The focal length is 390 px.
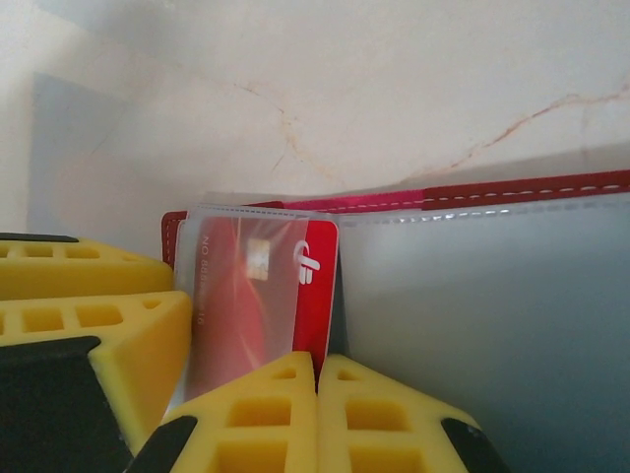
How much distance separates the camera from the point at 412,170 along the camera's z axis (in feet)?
0.289

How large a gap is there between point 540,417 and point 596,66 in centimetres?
6.3

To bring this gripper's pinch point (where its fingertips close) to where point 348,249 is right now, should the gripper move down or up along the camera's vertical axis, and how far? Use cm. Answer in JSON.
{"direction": "up", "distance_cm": 3.0}

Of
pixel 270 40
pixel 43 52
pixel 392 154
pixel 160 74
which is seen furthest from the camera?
pixel 43 52

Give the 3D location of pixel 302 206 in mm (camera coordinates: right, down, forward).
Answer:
(-3, -8, 107)

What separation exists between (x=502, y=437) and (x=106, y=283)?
0.116 meters

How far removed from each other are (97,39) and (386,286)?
0.196 meters

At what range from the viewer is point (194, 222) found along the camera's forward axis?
12.7 centimetres

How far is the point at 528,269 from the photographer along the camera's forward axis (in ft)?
0.239

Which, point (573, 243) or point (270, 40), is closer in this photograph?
point (573, 243)

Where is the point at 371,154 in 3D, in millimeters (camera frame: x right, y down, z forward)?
(14, -20, 95)

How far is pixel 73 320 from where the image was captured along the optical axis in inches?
3.57

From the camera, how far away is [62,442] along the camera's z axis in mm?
83

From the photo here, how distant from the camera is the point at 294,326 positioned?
9.8 cm

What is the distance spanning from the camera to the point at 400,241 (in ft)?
0.292

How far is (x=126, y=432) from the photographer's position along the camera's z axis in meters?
0.092

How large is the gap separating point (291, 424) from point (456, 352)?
0.038 meters

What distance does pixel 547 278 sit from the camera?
0.232ft

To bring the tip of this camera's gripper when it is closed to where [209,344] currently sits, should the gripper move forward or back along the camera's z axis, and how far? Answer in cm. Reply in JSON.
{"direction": "forward", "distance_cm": 2.6}

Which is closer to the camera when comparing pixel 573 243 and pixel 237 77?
pixel 573 243

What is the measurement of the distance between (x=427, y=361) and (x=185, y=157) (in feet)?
0.358

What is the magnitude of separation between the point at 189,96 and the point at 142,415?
0.352ft

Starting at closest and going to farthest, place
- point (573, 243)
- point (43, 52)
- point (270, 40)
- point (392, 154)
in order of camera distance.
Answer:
point (573, 243) → point (392, 154) → point (270, 40) → point (43, 52)

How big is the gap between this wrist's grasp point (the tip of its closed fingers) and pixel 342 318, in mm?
15

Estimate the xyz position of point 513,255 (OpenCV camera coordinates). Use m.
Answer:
(0.039, 0.004, 0.075)

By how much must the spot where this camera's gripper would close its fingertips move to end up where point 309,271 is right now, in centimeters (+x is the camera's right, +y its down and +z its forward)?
(-0.2, -2.5, 0.1)
